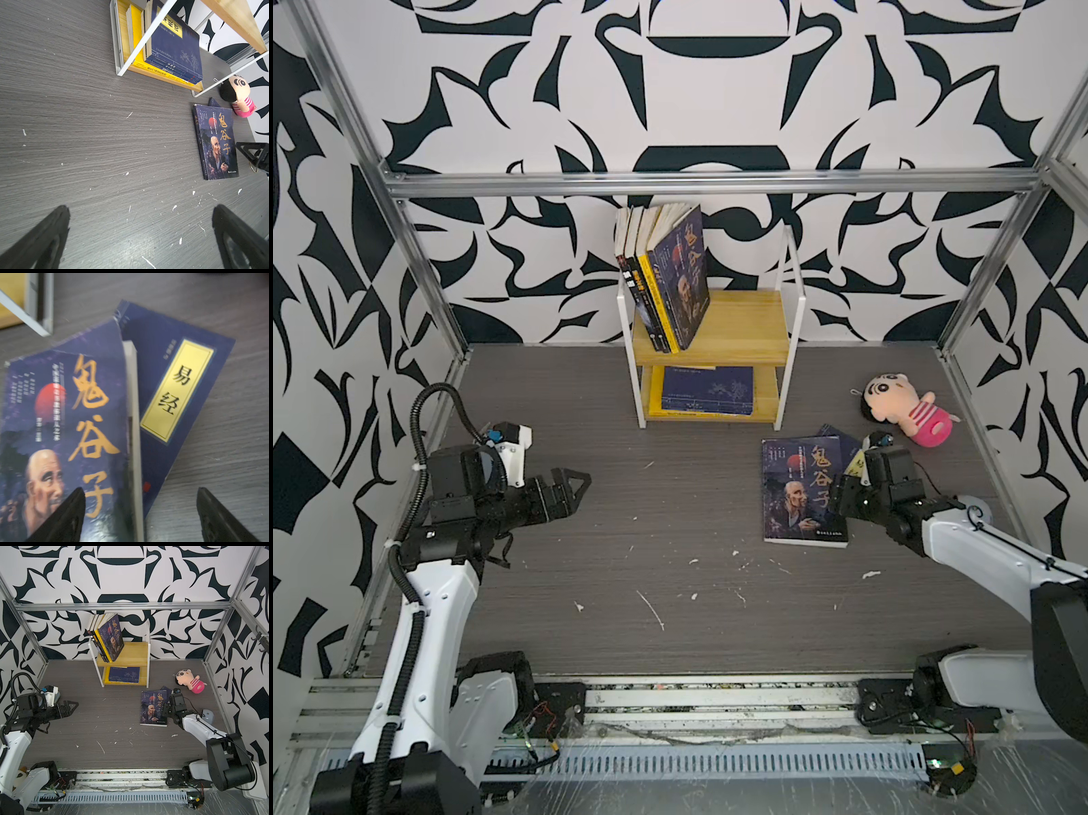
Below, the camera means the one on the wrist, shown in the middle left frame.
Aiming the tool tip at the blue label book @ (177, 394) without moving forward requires 3.5 cm right and 3.6 cm up.
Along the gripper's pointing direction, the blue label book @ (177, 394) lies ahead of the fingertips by 6.8 cm.
